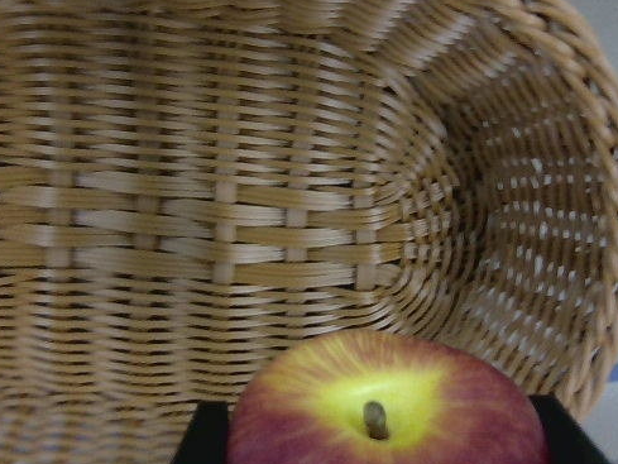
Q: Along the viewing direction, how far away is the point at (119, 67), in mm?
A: 229 mm
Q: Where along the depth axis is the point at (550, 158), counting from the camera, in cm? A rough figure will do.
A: 22 cm
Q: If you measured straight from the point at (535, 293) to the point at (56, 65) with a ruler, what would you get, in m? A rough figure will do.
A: 0.21 m
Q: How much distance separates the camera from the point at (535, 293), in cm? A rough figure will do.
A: 23 cm
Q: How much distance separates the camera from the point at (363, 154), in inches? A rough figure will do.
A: 10 in
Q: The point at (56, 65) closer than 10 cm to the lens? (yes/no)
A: no
